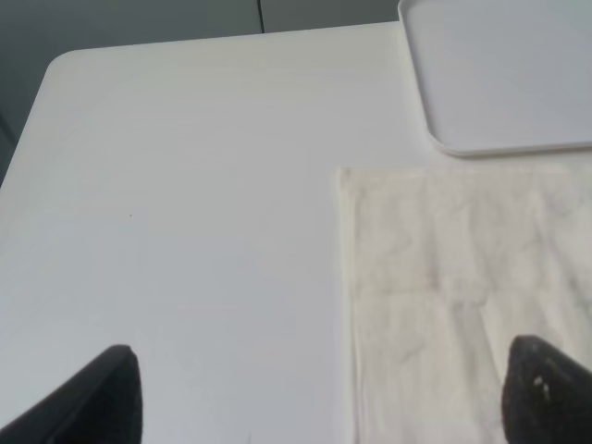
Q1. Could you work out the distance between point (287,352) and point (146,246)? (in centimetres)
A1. 15.4 centimetres.

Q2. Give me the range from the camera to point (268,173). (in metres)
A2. 0.515 metres.

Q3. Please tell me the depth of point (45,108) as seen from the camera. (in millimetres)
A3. 595 millimetres.

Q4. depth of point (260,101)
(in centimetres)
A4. 58.3 centimetres.

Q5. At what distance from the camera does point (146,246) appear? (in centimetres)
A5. 46.6 centimetres.

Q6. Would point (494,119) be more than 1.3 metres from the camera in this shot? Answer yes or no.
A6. No.

